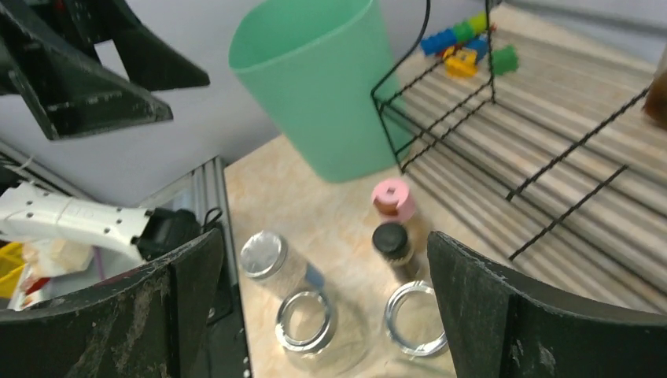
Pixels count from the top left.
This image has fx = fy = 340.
lateral correction for the small jar at <274, 265>:
Left by 6.0 cm
approach-axis distance from fingertips to the small jar at <274, 265>:
9.4 cm
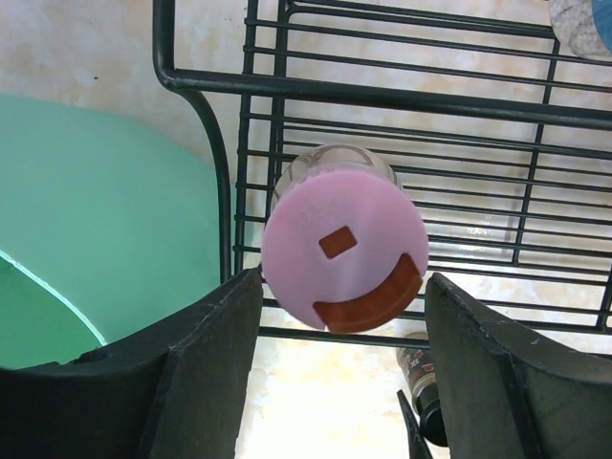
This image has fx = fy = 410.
lateral correction for the small jar at <345, 239>:
Right by 0.2 cm
